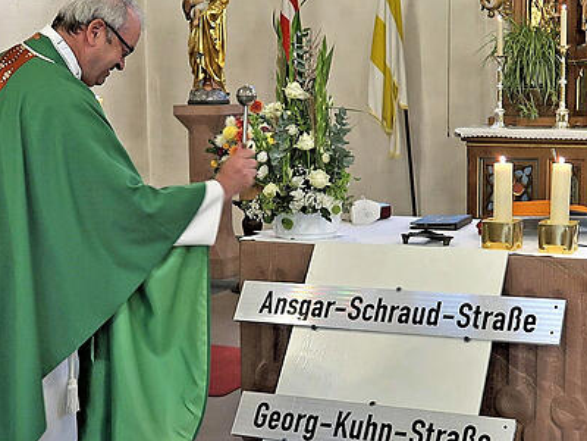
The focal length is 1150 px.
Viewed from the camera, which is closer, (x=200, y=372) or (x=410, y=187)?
(x=200, y=372)

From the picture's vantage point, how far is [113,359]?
338cm

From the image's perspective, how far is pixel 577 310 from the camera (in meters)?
3.77

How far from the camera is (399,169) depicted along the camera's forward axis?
10066 millimetres

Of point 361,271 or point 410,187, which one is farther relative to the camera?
point 410,187

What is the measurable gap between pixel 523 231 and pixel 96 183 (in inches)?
65.9

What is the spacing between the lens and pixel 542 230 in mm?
3865

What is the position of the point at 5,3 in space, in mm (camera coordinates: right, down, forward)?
(-2368, -1777, 9512)

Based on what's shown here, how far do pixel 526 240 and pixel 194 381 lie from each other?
1.40m

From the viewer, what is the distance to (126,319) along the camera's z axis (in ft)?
11.0

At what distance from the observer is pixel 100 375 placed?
3.46 meters

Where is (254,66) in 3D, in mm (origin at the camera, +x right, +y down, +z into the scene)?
(-356, -1408, 10578)

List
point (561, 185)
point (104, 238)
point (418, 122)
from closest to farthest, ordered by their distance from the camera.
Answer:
point (104, 238)
point (561, 185)
point (418, 122)

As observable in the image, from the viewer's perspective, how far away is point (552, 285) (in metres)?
3.78

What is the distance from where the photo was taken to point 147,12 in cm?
1116

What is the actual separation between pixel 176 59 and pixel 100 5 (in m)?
7.77

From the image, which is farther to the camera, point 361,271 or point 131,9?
point 361,271

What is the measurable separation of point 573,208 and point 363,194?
18.4 feet

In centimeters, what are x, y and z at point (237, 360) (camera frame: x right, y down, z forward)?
(-31, 77, 631)

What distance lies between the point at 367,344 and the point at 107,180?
1118mm

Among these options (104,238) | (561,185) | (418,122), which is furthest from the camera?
(418,122)

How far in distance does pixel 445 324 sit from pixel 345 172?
0.75 m

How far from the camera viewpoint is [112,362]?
340 cm
